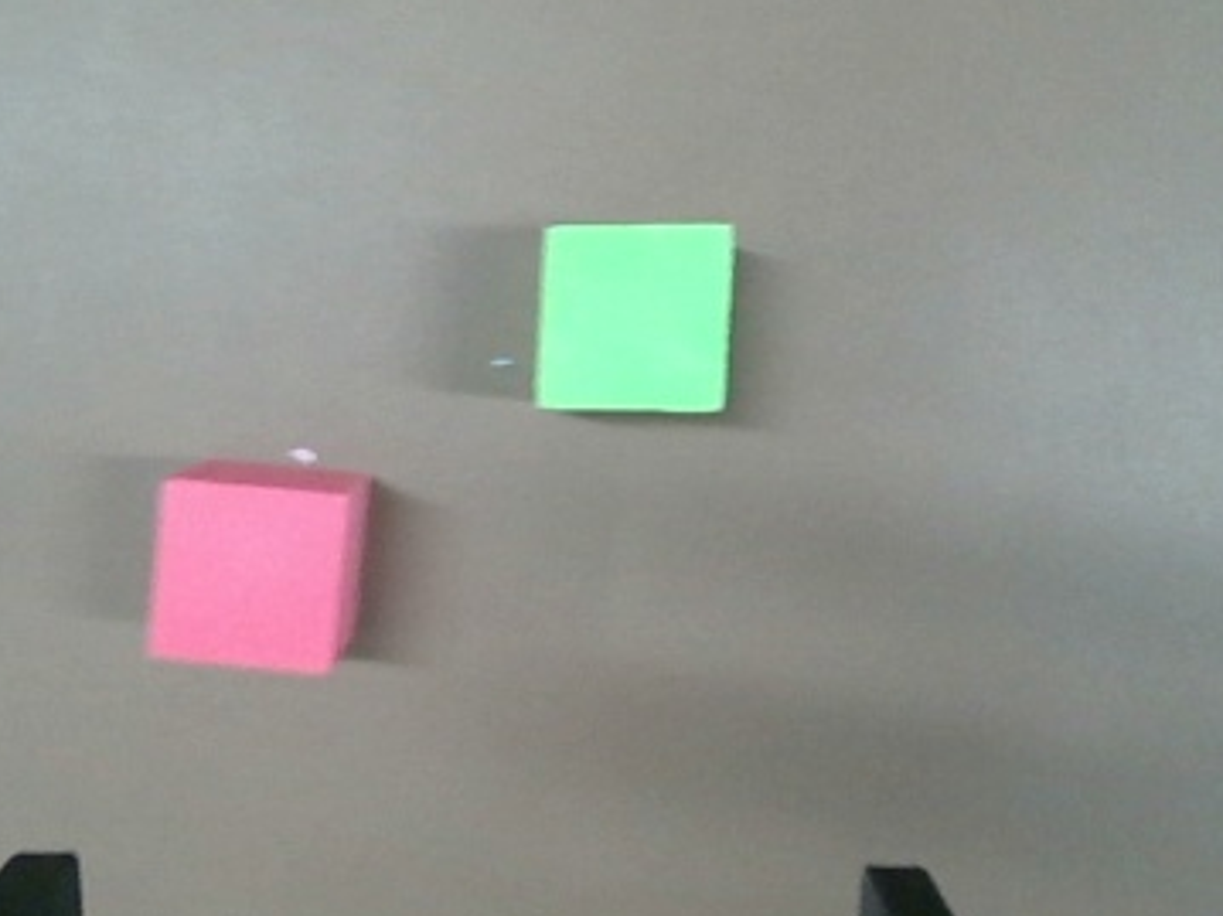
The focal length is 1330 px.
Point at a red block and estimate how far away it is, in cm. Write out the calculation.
Location: (260, 539)
Edge pixels: (154, 554), (357, 575)
Size in pixels = sqrt((357 - 154)^2 + (575 - 554)^2) = 204 px
Physical size ≈ 6.6 cm
Depth = focal length * physical size / size in pixels = 1330 * 6.6 / 204 = 43.0 cm
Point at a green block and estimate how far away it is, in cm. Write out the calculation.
Location: (638, 297)
Edge pixels: (543, 318), (730, 318)
Size in pixels = 730 - 543 = 187 px
Physical size ≈ 6.0 cm
Depth = focal length * physical size / size in pixels = 1330 * 6.0 / 187 = 42.7 cm
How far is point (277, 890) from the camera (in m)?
0.497
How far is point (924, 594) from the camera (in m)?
0.492
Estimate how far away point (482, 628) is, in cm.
49.2
